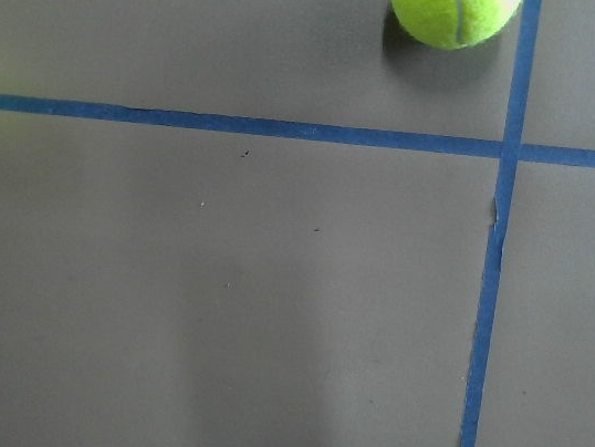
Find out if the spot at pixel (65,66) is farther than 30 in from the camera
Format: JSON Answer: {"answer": false}
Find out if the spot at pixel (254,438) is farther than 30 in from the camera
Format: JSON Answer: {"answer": false}
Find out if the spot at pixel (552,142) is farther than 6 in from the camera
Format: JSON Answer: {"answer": true}
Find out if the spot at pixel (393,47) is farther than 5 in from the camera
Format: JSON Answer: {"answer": true}
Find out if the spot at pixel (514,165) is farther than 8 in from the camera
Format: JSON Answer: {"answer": true}
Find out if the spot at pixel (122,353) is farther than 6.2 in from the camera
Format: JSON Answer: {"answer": true}
